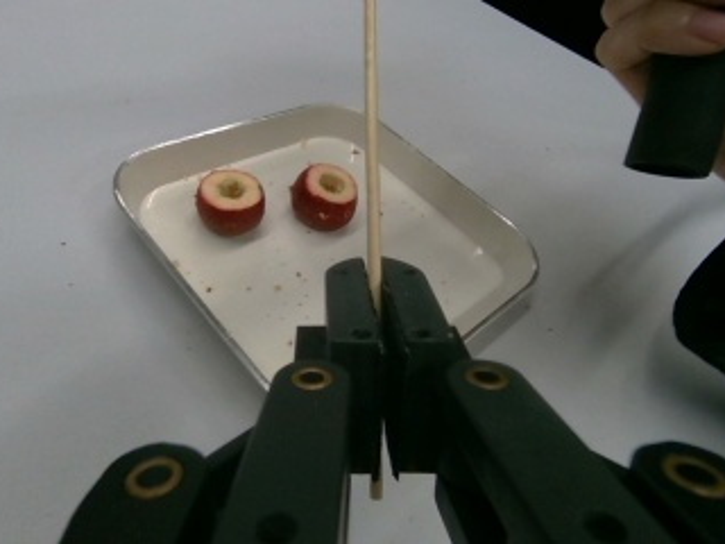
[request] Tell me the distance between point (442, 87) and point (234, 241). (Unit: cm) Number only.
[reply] 23.6
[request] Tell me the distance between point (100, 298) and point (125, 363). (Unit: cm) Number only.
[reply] 3.1
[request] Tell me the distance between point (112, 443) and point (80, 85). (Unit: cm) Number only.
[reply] 21.0
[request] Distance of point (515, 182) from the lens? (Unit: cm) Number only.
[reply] 30.9
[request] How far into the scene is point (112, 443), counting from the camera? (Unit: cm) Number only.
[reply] 14.4
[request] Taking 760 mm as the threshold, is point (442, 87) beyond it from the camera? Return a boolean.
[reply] false
